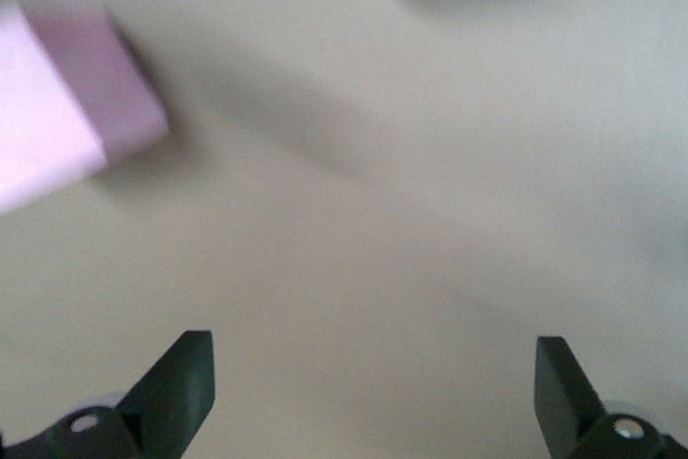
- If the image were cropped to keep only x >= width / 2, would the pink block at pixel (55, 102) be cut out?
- yes
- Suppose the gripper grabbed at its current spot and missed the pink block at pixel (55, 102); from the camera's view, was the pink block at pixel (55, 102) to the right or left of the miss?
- left
